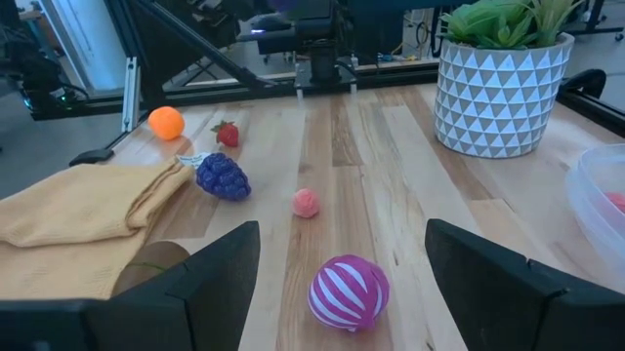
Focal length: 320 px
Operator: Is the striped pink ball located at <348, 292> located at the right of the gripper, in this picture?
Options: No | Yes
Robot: Yes
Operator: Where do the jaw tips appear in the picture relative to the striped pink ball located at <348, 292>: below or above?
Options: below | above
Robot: above
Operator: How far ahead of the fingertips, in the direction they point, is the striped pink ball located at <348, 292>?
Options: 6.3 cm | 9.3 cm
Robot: 6.3 cm
